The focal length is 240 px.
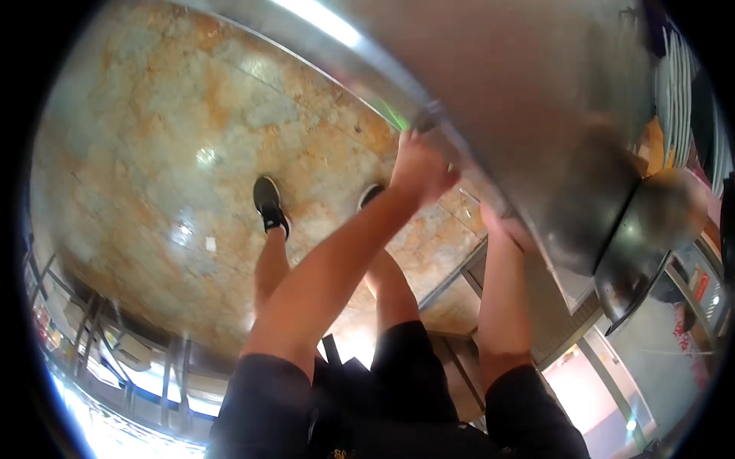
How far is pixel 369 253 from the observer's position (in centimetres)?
29.4

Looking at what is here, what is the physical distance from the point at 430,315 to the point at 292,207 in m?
1.451

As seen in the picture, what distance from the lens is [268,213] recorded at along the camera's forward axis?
0.805 m

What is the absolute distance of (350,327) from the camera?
1.554 m

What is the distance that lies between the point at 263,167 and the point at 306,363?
29.82 inches

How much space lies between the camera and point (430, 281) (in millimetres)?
1431

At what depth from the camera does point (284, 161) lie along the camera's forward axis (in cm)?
78.8

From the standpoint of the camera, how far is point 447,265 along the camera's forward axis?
1.443 meters

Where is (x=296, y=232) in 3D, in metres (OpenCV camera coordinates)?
(-0.358, 0.000, 0.941)

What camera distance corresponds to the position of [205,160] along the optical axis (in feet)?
2.163

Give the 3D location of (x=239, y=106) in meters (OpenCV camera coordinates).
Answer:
(-0.505, -0.446, 0.630)

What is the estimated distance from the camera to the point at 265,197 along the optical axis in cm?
79.4

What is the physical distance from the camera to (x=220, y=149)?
2.211ft

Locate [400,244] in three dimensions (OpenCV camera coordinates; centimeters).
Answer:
(9.5, 5.8, 120.0)
